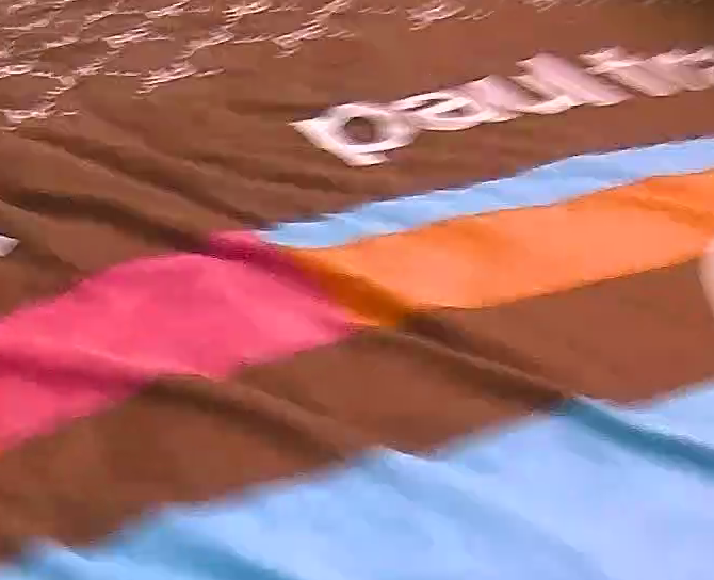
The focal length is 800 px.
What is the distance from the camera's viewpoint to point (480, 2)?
1.927 ft

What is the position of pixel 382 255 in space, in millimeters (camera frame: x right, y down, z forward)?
(11, -15, 340)

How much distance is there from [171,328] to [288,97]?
0.712 ft

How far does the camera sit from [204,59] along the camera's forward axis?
0.55 m

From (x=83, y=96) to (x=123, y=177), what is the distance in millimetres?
143

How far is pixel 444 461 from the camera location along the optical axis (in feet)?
0.82

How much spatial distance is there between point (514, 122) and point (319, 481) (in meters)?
0.26

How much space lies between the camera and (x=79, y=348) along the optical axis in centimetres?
30.8

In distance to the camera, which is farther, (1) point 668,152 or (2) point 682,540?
(1) point 668,152

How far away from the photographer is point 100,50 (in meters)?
0.60

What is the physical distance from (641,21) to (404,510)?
46.1cm

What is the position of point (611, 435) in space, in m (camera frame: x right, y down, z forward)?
(0.087, 0.045, 0.255)

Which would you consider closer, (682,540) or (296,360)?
(682,540)

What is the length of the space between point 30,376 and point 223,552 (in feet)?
0.43

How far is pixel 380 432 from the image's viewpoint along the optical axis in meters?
0.26

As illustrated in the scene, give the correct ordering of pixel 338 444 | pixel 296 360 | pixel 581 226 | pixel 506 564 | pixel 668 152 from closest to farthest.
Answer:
pixel 506 564
pixel 338 444
pixel 296 360
pixel 581 226
pixel 668 152

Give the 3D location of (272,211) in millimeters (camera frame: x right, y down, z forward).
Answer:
(-39, -38, 376)

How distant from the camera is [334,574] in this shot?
0.21 metres

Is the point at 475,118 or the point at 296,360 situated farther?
the point at 475,118

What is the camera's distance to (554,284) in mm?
319

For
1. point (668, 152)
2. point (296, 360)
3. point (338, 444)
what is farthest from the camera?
point (668, 152)

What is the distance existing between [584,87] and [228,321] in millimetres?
279

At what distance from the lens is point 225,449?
259 millimetres
